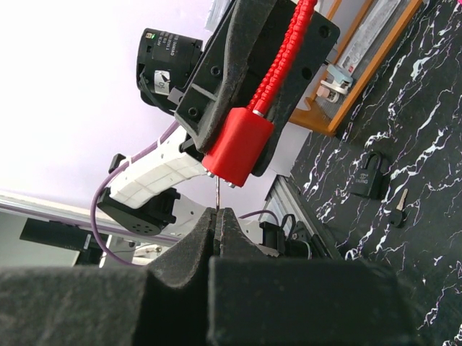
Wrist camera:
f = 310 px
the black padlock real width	4.4cm.
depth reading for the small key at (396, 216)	49.3cm.
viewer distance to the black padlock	55.1cm.
